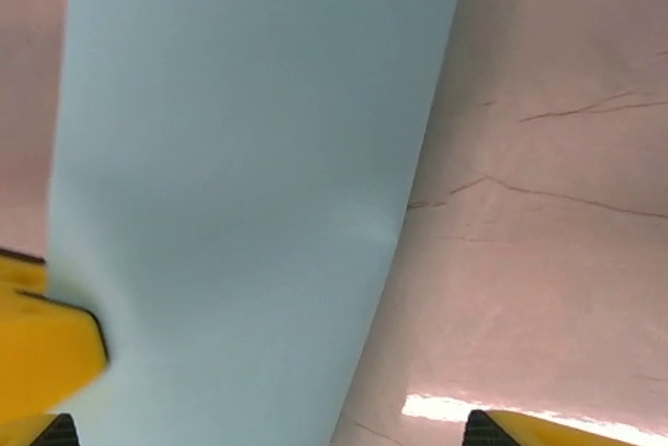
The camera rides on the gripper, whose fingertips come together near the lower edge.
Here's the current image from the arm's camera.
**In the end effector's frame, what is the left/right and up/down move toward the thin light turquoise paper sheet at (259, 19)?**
left 0.2 centimetres / up 6.0 centimetres

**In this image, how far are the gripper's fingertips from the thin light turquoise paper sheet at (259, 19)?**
7.7 centimetres

